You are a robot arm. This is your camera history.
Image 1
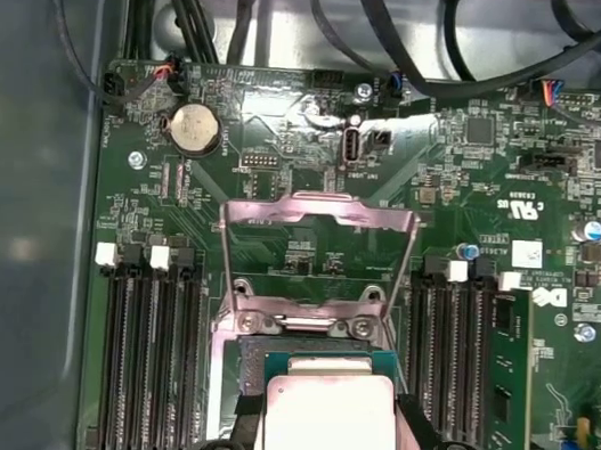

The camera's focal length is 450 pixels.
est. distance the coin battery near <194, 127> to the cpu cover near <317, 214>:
6.3 centimetres
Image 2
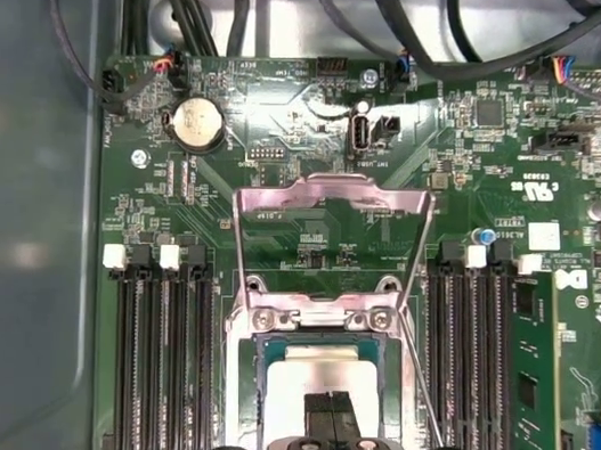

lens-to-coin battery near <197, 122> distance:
18.2 centimetres
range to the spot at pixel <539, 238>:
18.9 centimetres
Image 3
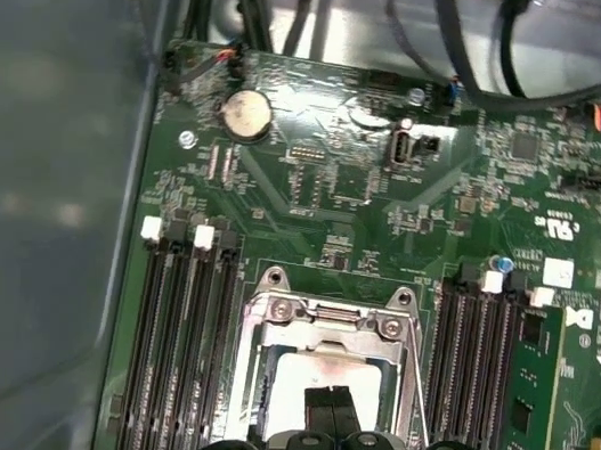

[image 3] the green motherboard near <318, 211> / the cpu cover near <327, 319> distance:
4.6 centimetres
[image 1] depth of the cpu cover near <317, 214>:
19.2 centimetres
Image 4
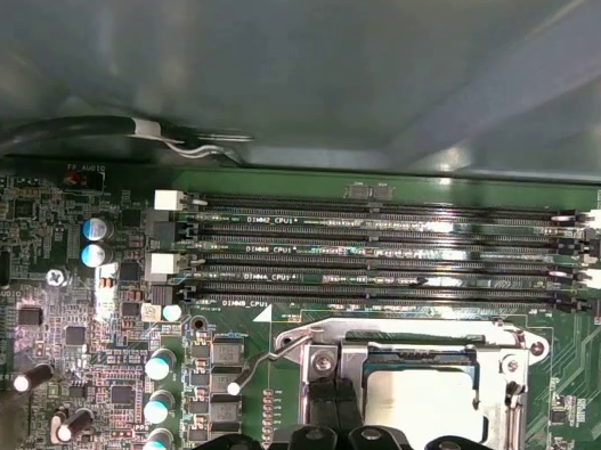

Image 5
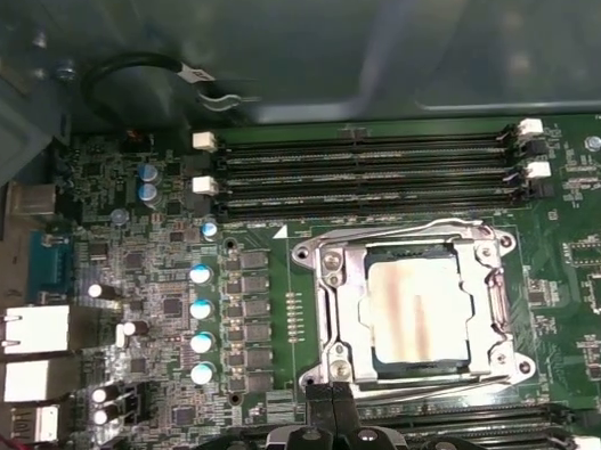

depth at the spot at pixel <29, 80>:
14.8 centimetres
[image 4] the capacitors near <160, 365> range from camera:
15.3 centimetres
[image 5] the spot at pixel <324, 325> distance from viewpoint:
19.5 centimetres
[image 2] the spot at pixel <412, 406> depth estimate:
18.1 centimetres
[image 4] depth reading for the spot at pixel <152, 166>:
16.0 centimetres
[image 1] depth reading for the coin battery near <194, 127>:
18.7 centimetres
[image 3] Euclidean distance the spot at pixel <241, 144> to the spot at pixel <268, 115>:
1.7 centimetres
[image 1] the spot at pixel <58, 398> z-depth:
17.1 centimetres
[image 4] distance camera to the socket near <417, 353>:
16.2 centimetres
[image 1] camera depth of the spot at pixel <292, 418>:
14.6 centimetres
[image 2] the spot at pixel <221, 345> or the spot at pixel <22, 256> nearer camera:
the spot at pixel <22, 256>
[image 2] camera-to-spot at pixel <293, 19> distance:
20.7 centimetres
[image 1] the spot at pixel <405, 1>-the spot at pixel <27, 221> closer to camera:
the spot at pixel <27, 221>
